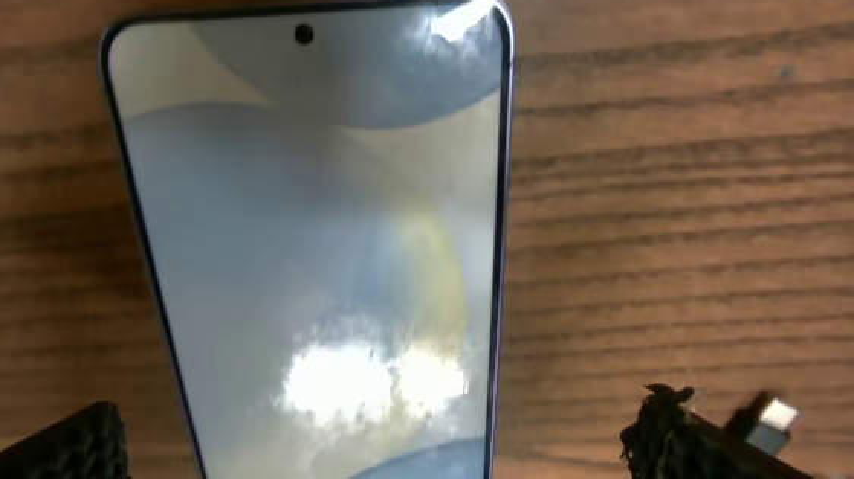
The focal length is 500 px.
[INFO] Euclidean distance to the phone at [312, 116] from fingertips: 0.06 m.
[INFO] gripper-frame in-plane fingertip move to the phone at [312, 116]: Left: 0.01 m, then up: 0.05 m.
